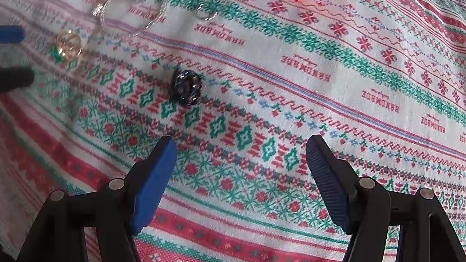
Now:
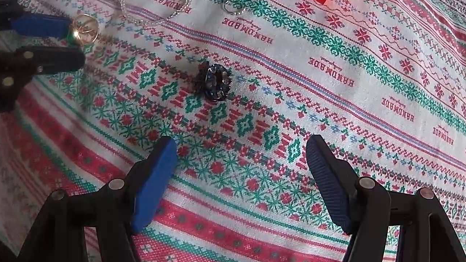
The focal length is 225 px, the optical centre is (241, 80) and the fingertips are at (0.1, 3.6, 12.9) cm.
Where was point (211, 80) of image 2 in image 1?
[182, 86]
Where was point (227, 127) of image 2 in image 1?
[200, 130]
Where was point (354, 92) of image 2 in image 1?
[332, 87]
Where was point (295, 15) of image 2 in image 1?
[267, 15]
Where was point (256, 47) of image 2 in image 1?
[227, 50]
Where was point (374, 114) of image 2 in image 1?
[354, 108]
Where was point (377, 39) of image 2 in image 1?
[354, 31]
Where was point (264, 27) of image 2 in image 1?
[236, 29]
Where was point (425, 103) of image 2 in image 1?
[411, 93]
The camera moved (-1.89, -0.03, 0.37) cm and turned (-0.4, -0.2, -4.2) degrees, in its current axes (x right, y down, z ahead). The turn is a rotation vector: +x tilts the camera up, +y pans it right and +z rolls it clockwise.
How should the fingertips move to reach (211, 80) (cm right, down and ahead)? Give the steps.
Match in image 1: (182, 86)
Lens distortion: too large to triangulate
Depth ~ 13.9 cm
Right of the camera = (x - centre x) * depth / focal length = (211 - 241) * 13.9 / 225 = -1.9 cm
Down from the camera = (y - centre y) * depth / focal length = (80 - 80) * 13.9 / 225 = 0.0 cm
From the fingertips = (right, down, depth) - fingertips = (-1.9, 0.0, 13.9) - (0.1, 3.6, 12.9) = (-2.0, -3.6, 1.0) cm
Would closing now pinch that exact spot? no
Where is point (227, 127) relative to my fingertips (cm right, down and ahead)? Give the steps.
Match in image 1: (200, 130)
Lens distortion: small
Corrected for the turn = (200, 130) rotated by (0.4, 0.2, 4.2) degrees = (197, 125)
Shift in x = 197 - 227 = -30 px
Pixels from centre = 197 - 241 = -44 px
Depth = (focal length * move right - pixels from centre * move ahead) / shift = (225 * (-1.89) - (-44) * 0.37) / (-30) = (-425.25 - (-16.28)) / (-30) = -408.97 / (-30) = 13.6 cm
Right of the camera = (x - centre x) * depth / focal length = (227 - 241) * 13.6 / 225 = -0.8 cm
Down from the camera = (y - centre y) * depth / focal length = (127 - 80) * 13.6 / 225 = 2.8 cm
From the fingertips = (right, down, depth) - fingertips = (-0.8, 2.8, 13.6) - (0.1, 3.6, 12.9) = (-0.9, -0.8, 0.7) cm
Would closing now pinch that exact spot? maybe
